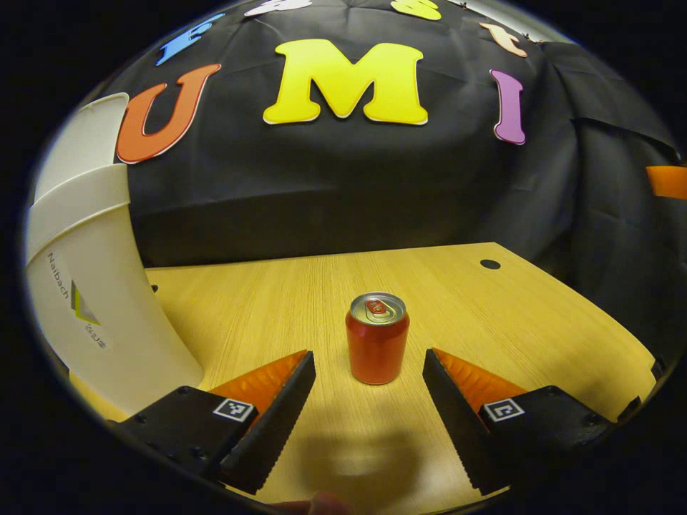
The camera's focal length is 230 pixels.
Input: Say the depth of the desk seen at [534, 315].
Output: ~29.2 centimeters
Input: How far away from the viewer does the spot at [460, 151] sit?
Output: ~44.5 centimeters
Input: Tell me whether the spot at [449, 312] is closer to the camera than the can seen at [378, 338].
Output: No
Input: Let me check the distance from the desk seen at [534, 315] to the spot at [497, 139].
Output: ~51.7 centimeters
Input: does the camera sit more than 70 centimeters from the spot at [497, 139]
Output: No
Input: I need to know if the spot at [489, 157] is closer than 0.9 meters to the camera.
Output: Yes
